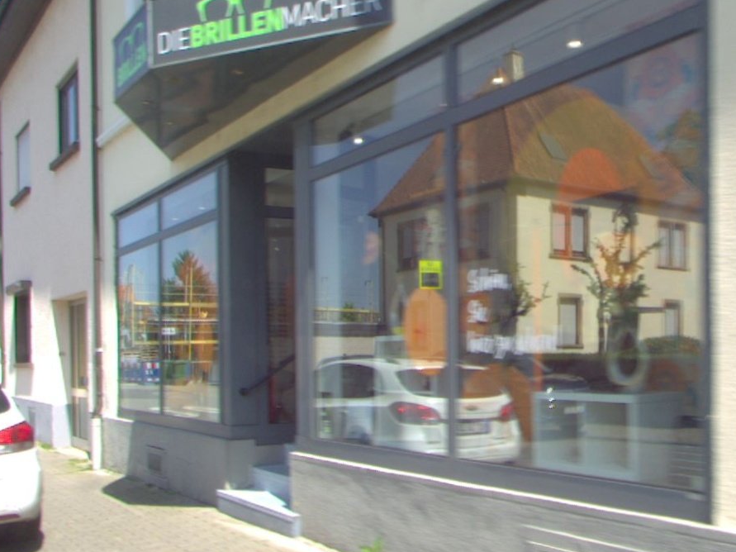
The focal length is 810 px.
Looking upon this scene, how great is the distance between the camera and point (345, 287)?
662cm

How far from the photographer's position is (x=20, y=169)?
58.3 ft

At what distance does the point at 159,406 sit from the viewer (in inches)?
425

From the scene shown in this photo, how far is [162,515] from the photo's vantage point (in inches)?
307

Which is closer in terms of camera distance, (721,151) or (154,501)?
(721,151)

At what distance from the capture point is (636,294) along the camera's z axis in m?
4.10

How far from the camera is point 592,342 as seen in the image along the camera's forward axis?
437 centimetres

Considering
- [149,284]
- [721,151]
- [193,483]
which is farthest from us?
[149,284]

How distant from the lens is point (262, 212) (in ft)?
26.2

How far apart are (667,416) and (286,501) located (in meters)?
3.98

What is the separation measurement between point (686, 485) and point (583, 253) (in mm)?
1385

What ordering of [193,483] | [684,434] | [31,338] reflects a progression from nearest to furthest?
[684,434], [193,483], [31,338]

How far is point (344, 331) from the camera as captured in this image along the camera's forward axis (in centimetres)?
661

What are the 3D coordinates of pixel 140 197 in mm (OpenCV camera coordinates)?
(-2665, -860, 10424)

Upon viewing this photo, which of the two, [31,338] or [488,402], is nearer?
[488,402]

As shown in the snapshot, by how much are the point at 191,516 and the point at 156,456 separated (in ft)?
6.33

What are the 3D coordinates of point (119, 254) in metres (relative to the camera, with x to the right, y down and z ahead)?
(-3.20, -0.23, 11.38)

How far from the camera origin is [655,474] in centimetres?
382

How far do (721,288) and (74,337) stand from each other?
13.3 m

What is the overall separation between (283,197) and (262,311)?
233 cm

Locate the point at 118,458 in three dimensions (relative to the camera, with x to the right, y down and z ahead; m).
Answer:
(-3.18, 2.29, 10.95)

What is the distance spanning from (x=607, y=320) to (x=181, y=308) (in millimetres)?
7273

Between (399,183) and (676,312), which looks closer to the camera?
(676,312)
